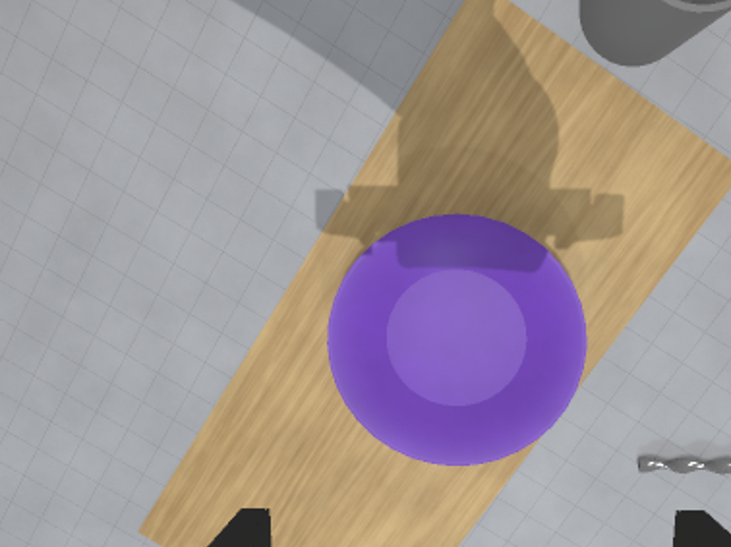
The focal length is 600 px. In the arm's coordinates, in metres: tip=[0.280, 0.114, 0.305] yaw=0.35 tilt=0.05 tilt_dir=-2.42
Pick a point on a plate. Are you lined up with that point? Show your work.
Plate: pixel (457, 339)
Going straight down, the gripper lands at: (466, 317)
Gap right in the picture ≈ -0.007 m
Gap up in the picture ≈ -0.016 m
Picture right, in the arm's axes = (cos(yaw), sin(yaw)) = (cos(0.35), sin(0.35)) = (0.939, 0.343)
Picture up, in the arm's axes = (-sin(yaw), cos(yaw)) = (-0.343, 0.939)
Move = gap right * picture right + gap up * picture up = -0.007 * (0.939, 0.343) + (-0.016) * (-0.343, 0.939) = (-0.001, -0.017) m
Target = tip + move = (0.280, 0.114) + (-0.001, -0.017) = (0.279, 0.097) m
Distance to move = sqrt((-0.001)^2 + (-0.017)^2) = 0.017 m
Lined up (within 0.02 m)? 0.017 < 0.02, so yes
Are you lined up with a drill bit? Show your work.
Drill bit: pixel (728, 466)
Going straight down, the gripper lands at: (466, 317)
Gap right in the picture ≈ 0.181 m
Gap up in the picture ≈ -0.101 m
Picture right, in the arm's axes = (cos(yaw), sin(yaw)) = (cos(0.35), sin(0.35)) = (0.939, 0.343)
Picture up, in the arm's axes = (-sin(yaw), cos(yaw)) = (-0.343, 0.939)
Move = gap right * picture right + gap up * picture up = 0.181 * (0.939, 0.343) + (-0.101) * (-0.343, 0.939) = (0.205, -0.033) m
Target = tip + move = (0.280, 0.114) + (0.205, -0.033) = (0.485, 0.081) m
Distance to move = sqrt(0.205^2 + (-0.033)^2) = 0.208 m
Lined up (within 0.02 m)? 0.208 >= 0.02, so no
